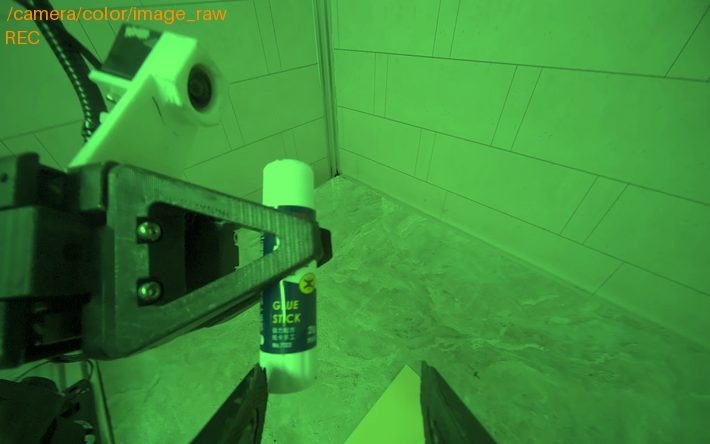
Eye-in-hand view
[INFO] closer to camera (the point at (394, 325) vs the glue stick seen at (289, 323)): the glue stick seen at (289, 323)
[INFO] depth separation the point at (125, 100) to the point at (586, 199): 12.9 inches
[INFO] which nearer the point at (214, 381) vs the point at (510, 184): the point at (214, 381)
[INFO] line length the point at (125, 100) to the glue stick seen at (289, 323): 4.8 inches
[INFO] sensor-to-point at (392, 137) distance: 26.5 inches
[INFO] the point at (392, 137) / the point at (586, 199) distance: 16.7 inches
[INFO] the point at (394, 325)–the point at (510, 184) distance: 14.3 inches
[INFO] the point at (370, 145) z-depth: 29.2 inches
